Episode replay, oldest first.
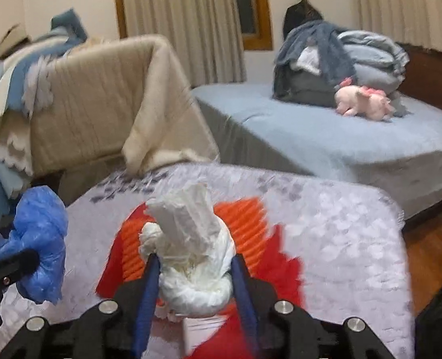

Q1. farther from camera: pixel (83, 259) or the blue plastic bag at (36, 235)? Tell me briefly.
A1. It would be pixel (83, 259).

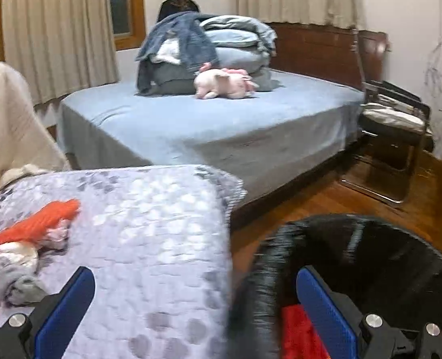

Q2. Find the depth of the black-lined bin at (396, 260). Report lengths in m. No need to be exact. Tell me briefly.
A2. It's 0.29 metres away.

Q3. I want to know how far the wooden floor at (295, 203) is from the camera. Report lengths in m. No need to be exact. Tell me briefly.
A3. Roughly 1.20 metres from the viewpoint.

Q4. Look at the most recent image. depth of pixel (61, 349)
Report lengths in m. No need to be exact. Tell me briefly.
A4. Its depth is about 0.06 metres.

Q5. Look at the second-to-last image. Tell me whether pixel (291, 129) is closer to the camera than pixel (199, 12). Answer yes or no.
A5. Yes

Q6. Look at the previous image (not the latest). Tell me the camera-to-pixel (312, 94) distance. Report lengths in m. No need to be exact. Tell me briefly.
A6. Roughly 1.32 metres.

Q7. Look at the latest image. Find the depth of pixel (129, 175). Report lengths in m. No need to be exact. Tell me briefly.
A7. 0.43 metres or so.

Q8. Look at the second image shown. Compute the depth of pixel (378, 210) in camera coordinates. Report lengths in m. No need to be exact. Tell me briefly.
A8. 1.16 metres.

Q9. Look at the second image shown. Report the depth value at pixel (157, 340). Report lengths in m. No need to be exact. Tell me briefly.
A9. 0.18 metres or so.

